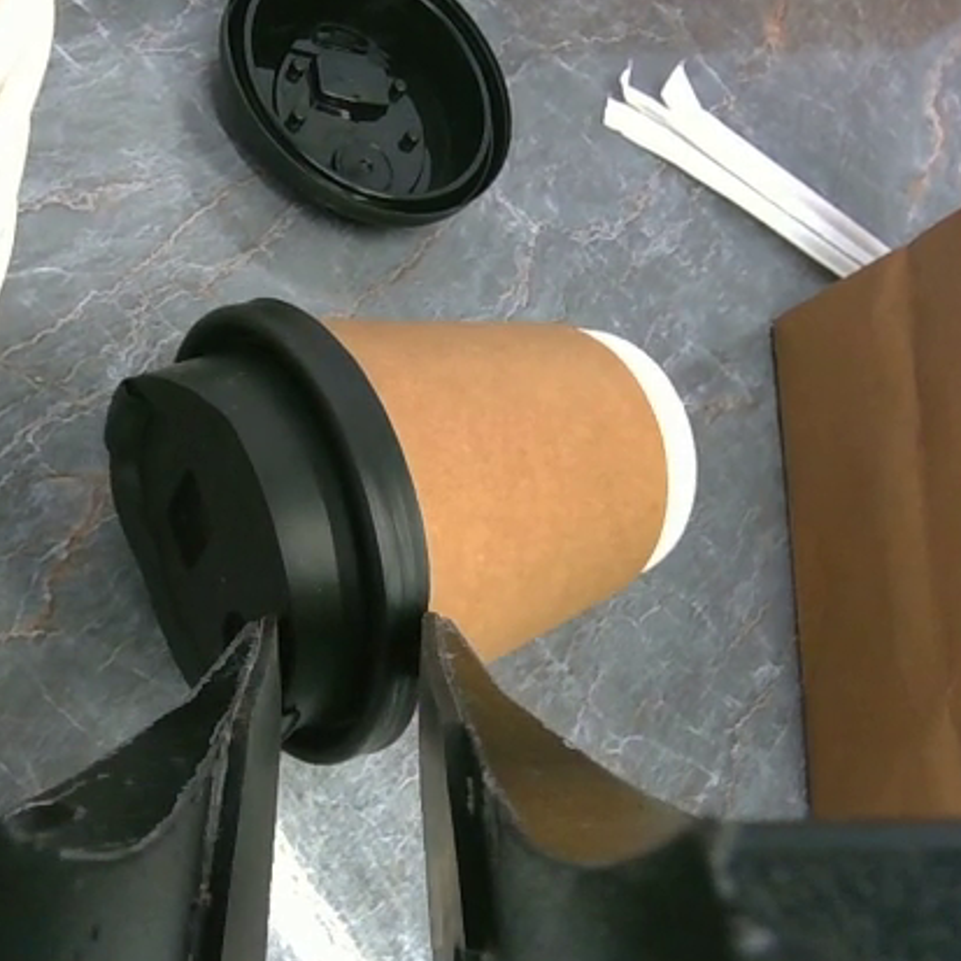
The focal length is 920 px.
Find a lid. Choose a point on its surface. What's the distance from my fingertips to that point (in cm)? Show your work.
Where the fingertips would meet: pixel (352, 643), depth ≈ 14.9 cm
Lid: pixel (264, 492), depth ≈ 14.0 cm
Forward = object depth − fingertip depth = 14.0 − 14.9 = -0.9 cm
Right of the fingertips ≈ -1.3 cm
Down from the fingertips ≈ -2.4 cm
Straight-line distance = √(forward² + right² + down²) = √((-0.9)² + (-1.3)² + (-2.4)²) = 2.9 cm
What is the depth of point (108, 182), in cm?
23.6
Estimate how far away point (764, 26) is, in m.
0.40
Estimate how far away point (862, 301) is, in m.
0.30
